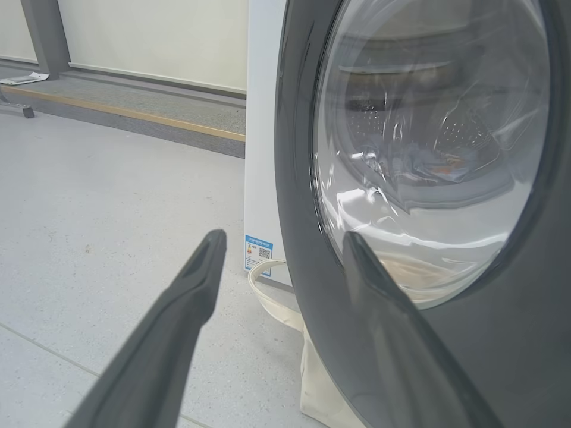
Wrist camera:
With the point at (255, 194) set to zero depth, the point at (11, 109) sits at 1.028 m.
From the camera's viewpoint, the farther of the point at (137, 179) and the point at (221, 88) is the point at (221, 88).
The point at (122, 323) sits 0.661 m from the camera.
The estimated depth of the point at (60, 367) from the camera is 0.577 m.
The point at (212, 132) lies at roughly 1.369 m from the camera.
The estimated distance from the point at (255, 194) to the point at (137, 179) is 0.782 m.
